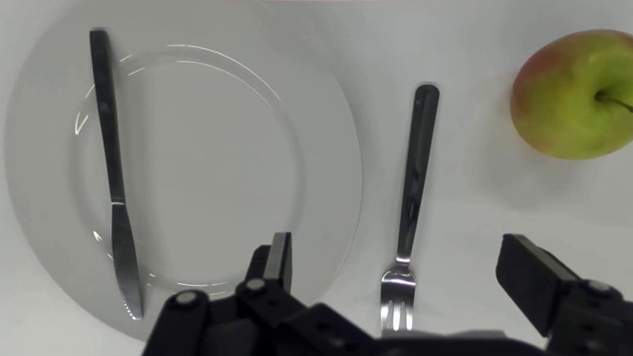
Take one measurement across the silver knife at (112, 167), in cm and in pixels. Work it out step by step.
True size ≈ 20.4 cm
Opposite edges: (95, 29), (132, 318)
Size in the image = √((132 − 95)² + (318 − 29)²) = 291 px
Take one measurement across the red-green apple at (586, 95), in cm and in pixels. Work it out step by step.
True size ≈ 6.3 cm
Opposite edges: (567, 36), (606, 153)
Size in the image = √((606 − 567)² + (153 − 36)²) = 123 px
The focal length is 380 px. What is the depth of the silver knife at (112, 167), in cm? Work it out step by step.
Distance = focal length × true size / size in the image = 380 × 20.4 / 291 = 26.6 cm
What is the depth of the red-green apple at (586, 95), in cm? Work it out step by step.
Distance = focal length × true size / size in the image = 380 × 6.3 / 123 = 19.5 cm
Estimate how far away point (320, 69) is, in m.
0.234
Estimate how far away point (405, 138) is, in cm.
25.9
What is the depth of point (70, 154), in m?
0.277
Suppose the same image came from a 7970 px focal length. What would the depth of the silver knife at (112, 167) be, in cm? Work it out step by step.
Distance = focal length × true size / size in the image = 7970 × 20.4 / 291 = 558.7 cm
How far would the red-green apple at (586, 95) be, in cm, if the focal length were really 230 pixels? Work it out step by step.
Distance = focal length × true size / size in the image = 230 × 6.3 / 123 = 11.8 cm
